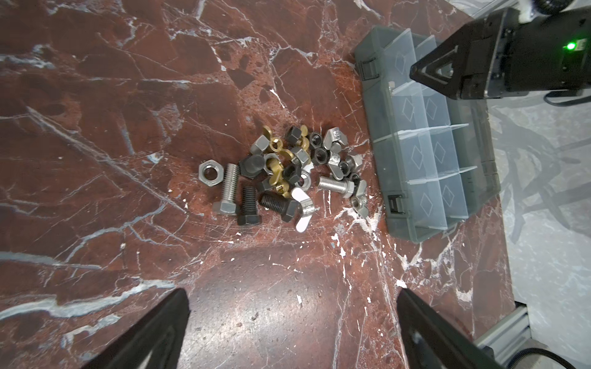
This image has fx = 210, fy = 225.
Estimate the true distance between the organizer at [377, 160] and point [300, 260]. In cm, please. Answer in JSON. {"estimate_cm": 19.0}
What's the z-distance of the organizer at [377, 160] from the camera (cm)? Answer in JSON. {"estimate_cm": 32.9}
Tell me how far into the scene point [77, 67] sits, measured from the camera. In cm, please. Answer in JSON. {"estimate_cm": 18.1}
